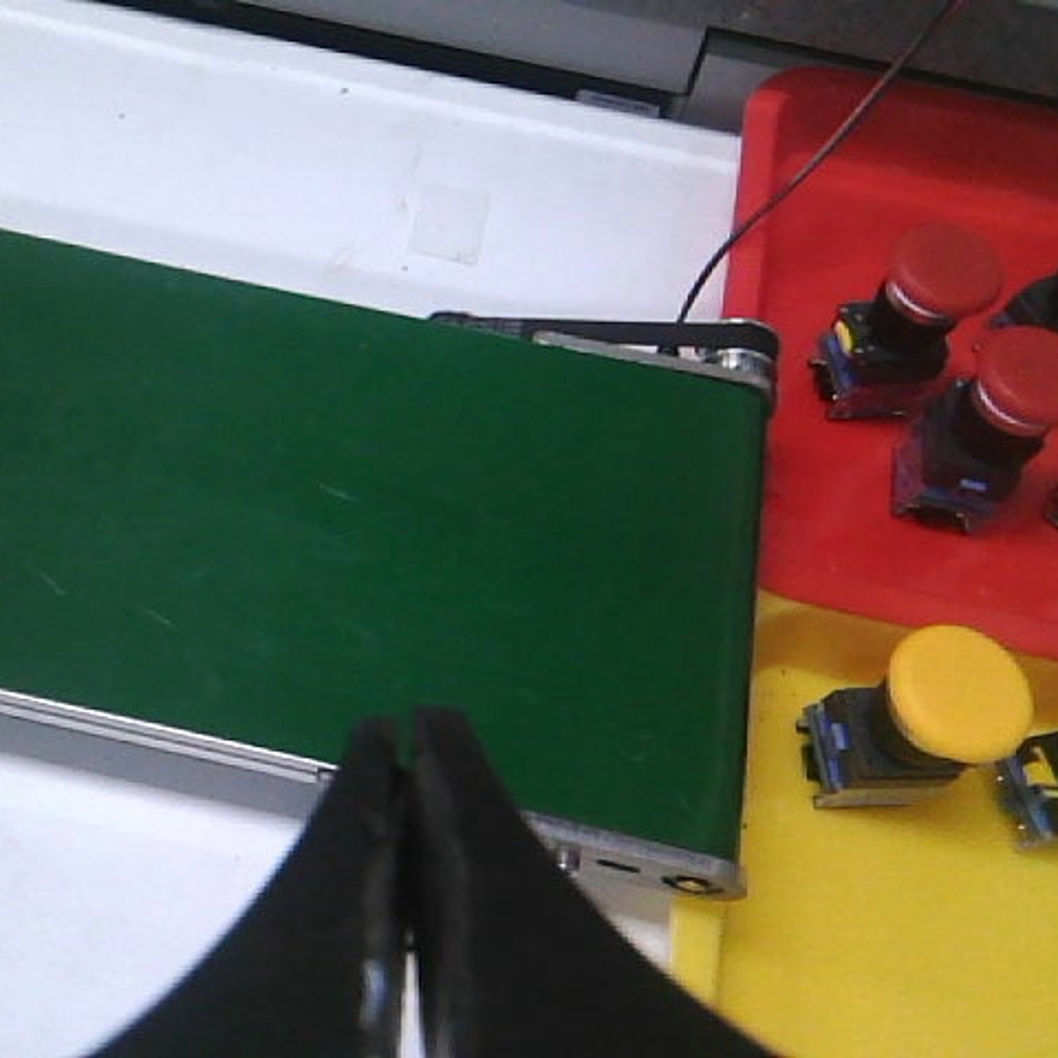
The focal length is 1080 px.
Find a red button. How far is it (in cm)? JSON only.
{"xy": [944, 265], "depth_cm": 36.2}
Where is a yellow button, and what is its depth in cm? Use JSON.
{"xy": [959, 693], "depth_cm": 29.3}
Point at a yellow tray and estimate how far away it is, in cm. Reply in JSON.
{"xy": [895, 931], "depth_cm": 33.7}
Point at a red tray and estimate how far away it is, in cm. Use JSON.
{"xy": [1012, 170], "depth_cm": 46.7}
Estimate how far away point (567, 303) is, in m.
0.45
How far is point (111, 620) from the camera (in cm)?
30.0
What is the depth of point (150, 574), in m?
0.31
